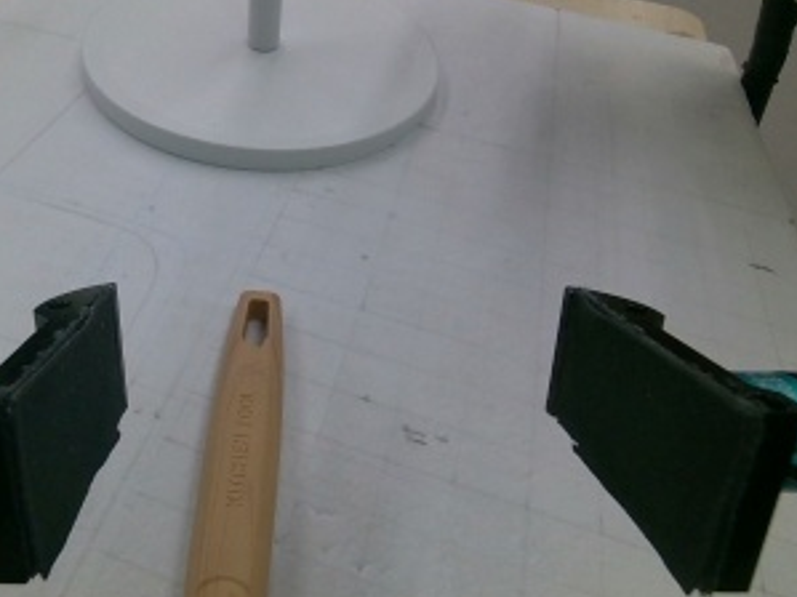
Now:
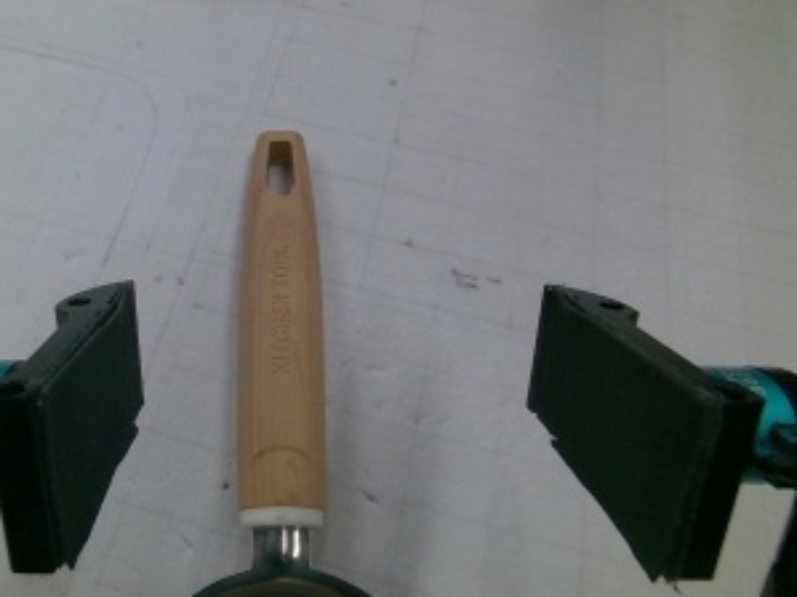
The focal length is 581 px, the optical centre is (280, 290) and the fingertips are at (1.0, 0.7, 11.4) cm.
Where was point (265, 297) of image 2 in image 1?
[228, 435]
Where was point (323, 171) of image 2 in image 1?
[295, 329]
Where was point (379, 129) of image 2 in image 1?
[349, 296]
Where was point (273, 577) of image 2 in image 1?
out of view
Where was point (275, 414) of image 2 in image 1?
[224, 545]
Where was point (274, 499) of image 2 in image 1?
out of view
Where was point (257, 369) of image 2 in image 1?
[213, 500]
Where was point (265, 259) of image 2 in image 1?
[233, 401]
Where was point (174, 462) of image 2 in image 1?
[126, 588]
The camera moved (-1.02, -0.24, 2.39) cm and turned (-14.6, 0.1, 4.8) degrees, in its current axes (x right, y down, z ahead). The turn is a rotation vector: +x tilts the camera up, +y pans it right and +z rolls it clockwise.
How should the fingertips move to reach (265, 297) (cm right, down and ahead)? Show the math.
In image 1: (228, 435)
Lens distortion: small
Corrected for the turn = (228, 435) rotated by (14.6, -0.1, -4.8) degrees = (234, 288)
Disparity in x = 234 - 265 = -31 px
Pixels from centre = 234 - 280 = -46 px
Depth = (focal length · move right - pixels from centre · move ahead) / disparity = (581 · (-1.02) - (-46) · 2.39) / (-31) = (-592.62 - (-109.94)) / (-31) = -482.68 / (-31) = 15.6 cm
Right of the camera = (x - centre x) · depth / focal length = (265 - 280) · 15.6 / 581 = -0.4 cm
Down from the camera = (y - centre y) · depth / focal length = (297 - 290) · 15.6 / 581 = 0.2 cm
Offset = (right, down, depth) - fingertips = (-0.4, 0.2, 15.6) - (1.0, 0.7, 11.4) = (-1.4, -0.5, 4.2) cm
Would closing now pinch that exact spot? no
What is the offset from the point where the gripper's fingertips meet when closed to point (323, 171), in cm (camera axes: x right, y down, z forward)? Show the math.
In image 1: (295, 329)
Lens distortion: small
Corrected for the turn = (295, 329) rotated by (14.6, -0.1, -4.8) degrees = (291, 178)
Disparity in x = 291 - 323 = -32 px
Pixels from centre = 291 - 280 = 11 px
Depth = (focal length · move right - pixels from centre · move ahead) / disparity = (581 · (-1.02) - 11 · 2.39) / (-32) = (-592.62 - 26.29) / (-32) = -618.91 / (-32) = 19.3 cm
Right of the camera = (x - centre x) · depth / focal length = (323 - 280) · 19.3 / 581 = 1.4 cm
Down from the camera = (y - centre y) · depth / focal length = (171 - 290) · 19.3 / 581 = -4.0 cm
Offset = (right, down, depth) - fingertips = (1.4, -4.0, 19.3) - (1.0, 0.7, 11.4) = (0.4, -4.7, 7.9) cm
Would closing now pinch that exact spot? no
